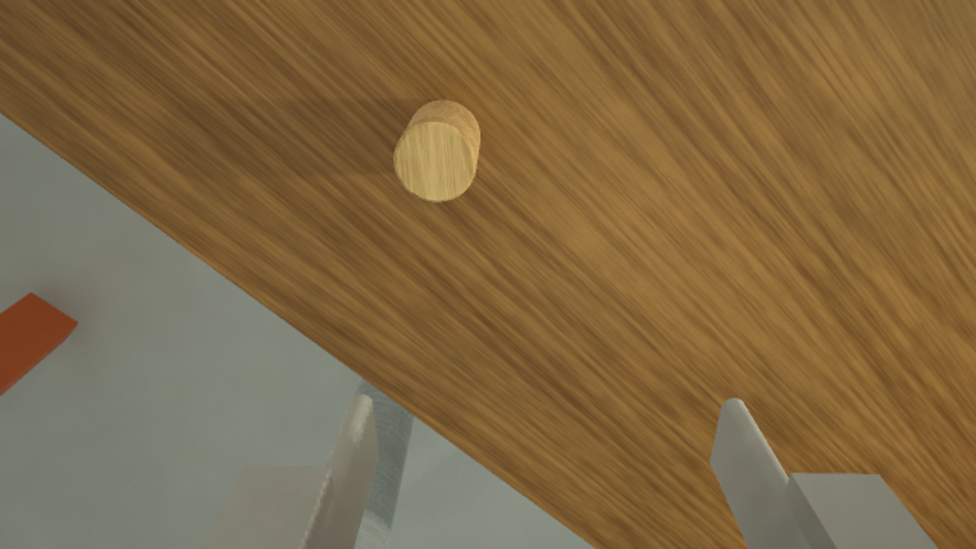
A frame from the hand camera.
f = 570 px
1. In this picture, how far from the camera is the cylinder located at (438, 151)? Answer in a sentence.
The z-distance from the camera to the cylinder located at (438, 151) is 26.7 cm.
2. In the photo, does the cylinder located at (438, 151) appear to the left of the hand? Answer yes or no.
yes
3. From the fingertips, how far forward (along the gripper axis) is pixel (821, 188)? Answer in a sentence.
The fingertips would come level with pixel (821, 188) after a forward move of 20.8 cm.
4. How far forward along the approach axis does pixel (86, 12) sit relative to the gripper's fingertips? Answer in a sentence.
The approach depth from the fingertips to pixel (86, 12) is about 20.5 cm.
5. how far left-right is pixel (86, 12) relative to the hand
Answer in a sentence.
Lining my fingers up with pixel (86, 12) takes a sideways move of 22.0 cm left.
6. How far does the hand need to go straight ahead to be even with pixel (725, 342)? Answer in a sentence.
Ignoring sideways offset, pixel (725, 342) is ahead of the fingertips along the gripper's axis by 21.5 cm.
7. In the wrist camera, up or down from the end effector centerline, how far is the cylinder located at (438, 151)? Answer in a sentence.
In the tool frame, the up-or-down offset from the tool line to the cylinder located at (438, 151) is 2.7 cm up.
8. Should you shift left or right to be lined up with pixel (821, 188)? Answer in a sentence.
From the hand's current position, pixel (821, 188) is to the right.
